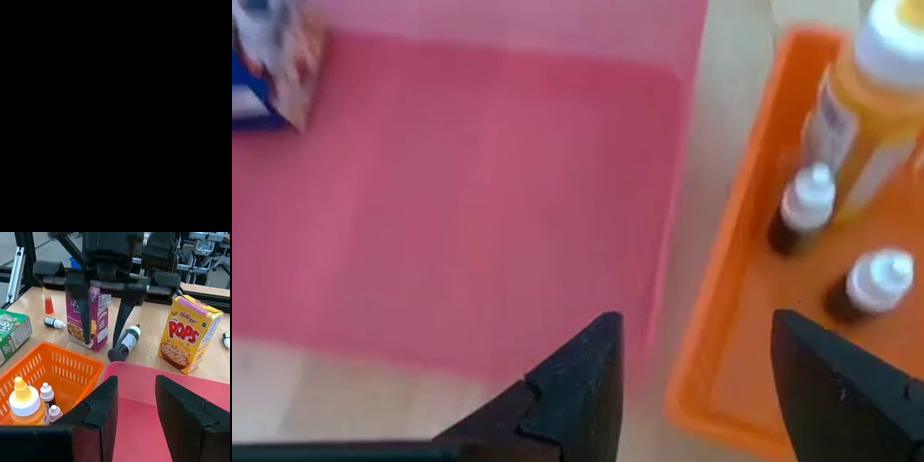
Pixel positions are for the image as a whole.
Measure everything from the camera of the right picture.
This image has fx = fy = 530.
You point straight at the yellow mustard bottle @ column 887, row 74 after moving 5.7 cm right and 4.8 cm up.
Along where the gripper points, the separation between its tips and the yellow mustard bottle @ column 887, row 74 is 5.7 cm.
